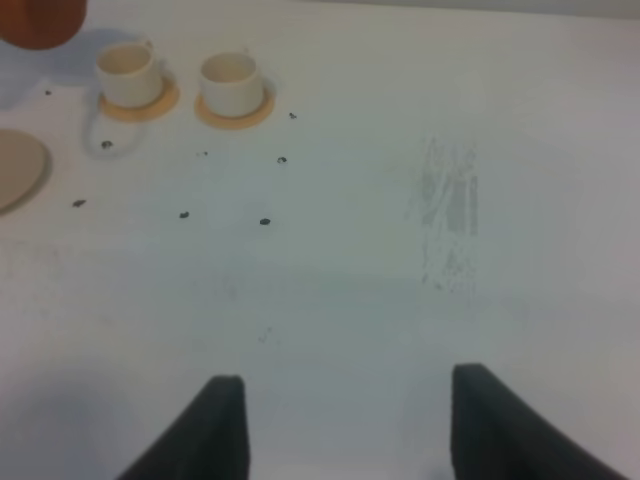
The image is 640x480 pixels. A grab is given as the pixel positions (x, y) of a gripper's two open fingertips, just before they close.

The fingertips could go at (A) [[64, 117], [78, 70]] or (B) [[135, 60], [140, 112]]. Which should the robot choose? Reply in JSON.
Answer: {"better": "B", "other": "misses"}

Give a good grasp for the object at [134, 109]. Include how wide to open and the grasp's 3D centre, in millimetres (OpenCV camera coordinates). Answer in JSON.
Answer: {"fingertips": [[91, 89], [175, 80]], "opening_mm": 77, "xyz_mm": [-172, -149, 566]}

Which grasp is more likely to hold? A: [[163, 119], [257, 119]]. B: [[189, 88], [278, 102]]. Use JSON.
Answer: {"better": "B", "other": "slips"}

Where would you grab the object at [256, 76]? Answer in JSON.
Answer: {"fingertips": [[190, 101], [274, 90]]}

